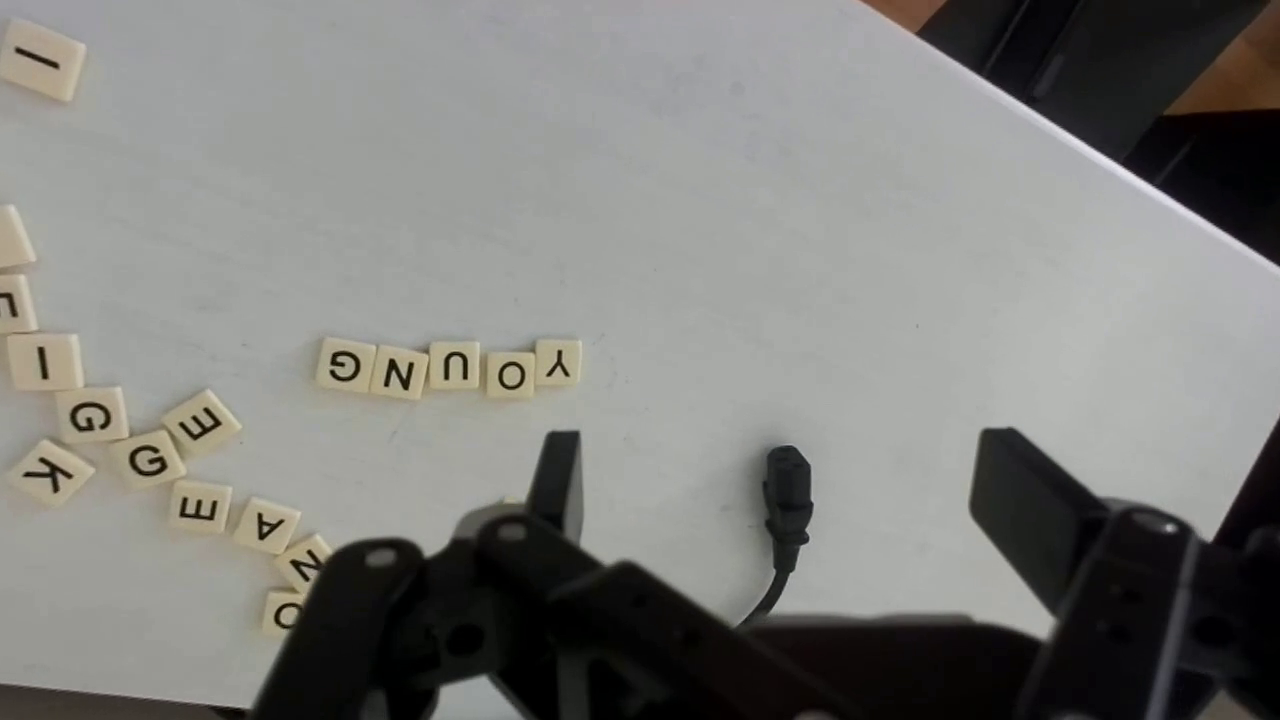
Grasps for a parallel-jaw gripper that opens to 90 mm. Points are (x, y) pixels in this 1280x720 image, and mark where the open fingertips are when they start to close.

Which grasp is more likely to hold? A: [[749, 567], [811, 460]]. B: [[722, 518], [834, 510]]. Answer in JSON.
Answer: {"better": "B", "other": "slips"}

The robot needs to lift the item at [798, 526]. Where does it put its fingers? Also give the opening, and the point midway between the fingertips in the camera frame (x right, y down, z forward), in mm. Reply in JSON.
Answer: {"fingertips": [[742, 535], [816, 522]], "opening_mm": 39, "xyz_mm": [64, 78, 349]}

